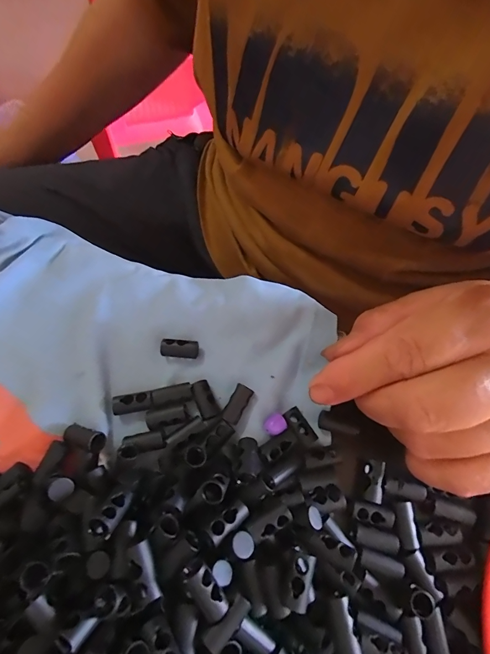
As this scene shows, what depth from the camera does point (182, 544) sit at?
125 millimetres

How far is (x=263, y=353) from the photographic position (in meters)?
0.177

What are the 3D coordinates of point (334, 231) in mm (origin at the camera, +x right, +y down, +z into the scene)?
(62, -66, 237)

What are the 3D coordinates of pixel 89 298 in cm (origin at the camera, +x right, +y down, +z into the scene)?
(-8.4, -1.5, 18.6)

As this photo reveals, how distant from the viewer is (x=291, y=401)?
0.171 metres

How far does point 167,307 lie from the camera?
184 millimetres

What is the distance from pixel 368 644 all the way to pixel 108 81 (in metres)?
0.460

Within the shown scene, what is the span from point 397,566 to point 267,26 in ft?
0.870

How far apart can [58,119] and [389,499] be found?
1.376 ft

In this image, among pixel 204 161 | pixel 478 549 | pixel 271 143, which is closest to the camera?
pixel 478 549

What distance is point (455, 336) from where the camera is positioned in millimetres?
123

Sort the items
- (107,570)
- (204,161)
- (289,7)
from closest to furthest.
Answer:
(107,570) < (289,7) < (204,161)

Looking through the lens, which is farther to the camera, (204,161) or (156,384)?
(204,161)

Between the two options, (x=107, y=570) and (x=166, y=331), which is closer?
(x=107, y=570)

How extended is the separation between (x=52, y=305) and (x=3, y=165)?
0.242 meters

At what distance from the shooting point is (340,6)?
16.7 centimetres

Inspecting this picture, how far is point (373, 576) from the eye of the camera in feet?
0.454

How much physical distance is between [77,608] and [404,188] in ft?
0.758

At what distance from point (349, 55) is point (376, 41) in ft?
0.043

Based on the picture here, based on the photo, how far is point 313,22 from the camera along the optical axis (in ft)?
0.571

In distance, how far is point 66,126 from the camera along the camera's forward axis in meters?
0.348

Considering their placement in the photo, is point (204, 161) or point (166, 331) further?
point (204, 161)

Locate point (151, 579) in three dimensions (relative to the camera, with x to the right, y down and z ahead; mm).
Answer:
(-32, 85, 116)
